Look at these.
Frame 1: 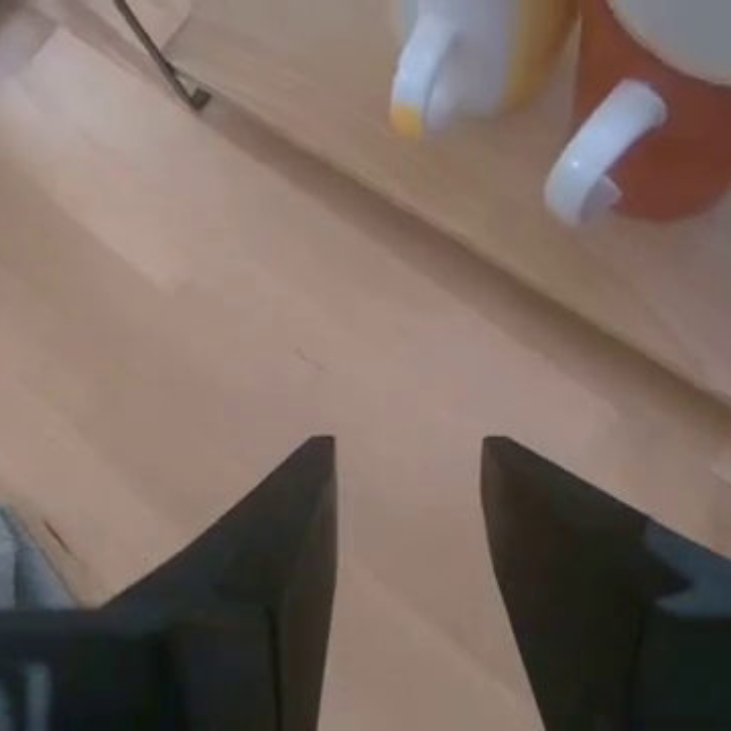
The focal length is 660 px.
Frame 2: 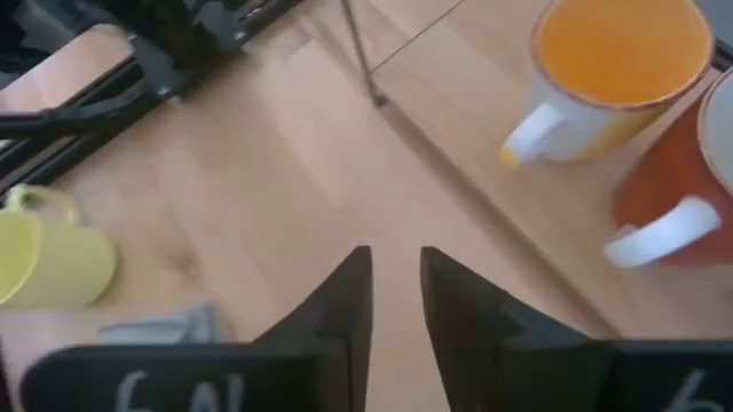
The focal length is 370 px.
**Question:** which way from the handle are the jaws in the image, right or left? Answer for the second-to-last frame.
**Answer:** Left.

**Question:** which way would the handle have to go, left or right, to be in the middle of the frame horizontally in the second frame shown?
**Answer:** Left.

